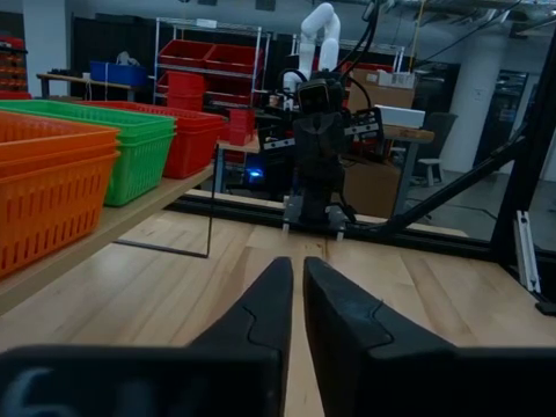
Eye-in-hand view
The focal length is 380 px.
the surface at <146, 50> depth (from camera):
469 cm
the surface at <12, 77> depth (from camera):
427 cm
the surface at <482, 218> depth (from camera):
410 cm
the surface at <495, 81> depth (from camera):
482 cm
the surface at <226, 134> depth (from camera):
242 cm
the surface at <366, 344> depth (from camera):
6 cm
